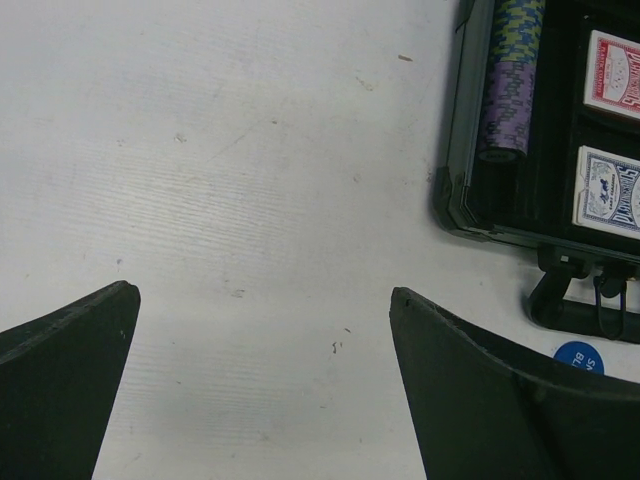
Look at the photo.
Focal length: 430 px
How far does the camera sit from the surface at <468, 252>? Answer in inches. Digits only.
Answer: 14
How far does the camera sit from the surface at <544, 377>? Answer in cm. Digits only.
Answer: 8
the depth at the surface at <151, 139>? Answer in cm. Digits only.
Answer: 30
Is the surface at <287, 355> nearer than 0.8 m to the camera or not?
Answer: yes
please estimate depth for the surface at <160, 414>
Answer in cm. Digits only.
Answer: 29
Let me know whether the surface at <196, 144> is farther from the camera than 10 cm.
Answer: yes
